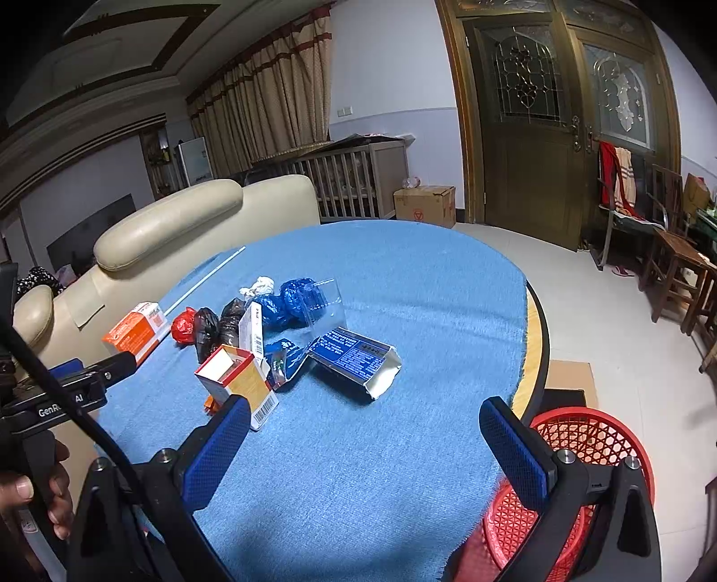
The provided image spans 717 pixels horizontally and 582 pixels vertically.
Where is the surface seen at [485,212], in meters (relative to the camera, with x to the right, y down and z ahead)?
(1.196, -0.986, 2.347)

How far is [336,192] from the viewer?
87.92 inches

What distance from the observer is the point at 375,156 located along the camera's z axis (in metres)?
1.897

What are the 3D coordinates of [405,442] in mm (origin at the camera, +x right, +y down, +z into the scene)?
(40, 119, 234)

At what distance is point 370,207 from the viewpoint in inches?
85.72

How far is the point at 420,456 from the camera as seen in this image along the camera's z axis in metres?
0.220

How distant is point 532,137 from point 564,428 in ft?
7.655

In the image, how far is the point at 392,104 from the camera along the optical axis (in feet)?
6.808

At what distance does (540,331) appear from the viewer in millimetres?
316

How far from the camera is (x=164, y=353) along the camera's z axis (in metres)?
0.410

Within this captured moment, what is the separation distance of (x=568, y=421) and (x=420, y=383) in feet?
0.694

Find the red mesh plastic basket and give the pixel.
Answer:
(578, 452)

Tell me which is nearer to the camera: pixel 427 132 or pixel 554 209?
pixel 554 209

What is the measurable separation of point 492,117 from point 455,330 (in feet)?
7.956

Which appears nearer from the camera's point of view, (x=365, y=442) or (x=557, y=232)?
(x=365, y=442)

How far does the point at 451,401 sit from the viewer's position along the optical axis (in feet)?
0.860

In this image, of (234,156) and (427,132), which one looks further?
(234,156)

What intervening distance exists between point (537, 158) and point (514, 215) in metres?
0.603
